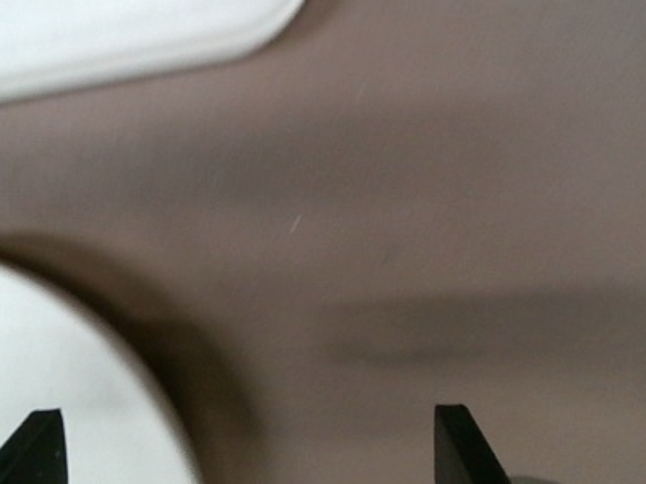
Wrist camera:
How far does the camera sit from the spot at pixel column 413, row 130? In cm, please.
Maybe 18.7 cm.
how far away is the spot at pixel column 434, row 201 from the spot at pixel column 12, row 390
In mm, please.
184 mm
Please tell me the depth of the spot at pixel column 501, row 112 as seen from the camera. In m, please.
Roughly 0.180 m.
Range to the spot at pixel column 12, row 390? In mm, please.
The camera is 251 mm from the spot at pixel column 12, row 390.
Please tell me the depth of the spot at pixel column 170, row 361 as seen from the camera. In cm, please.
Estimated at 23.1 cm.
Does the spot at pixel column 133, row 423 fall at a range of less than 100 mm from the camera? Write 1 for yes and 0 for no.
0
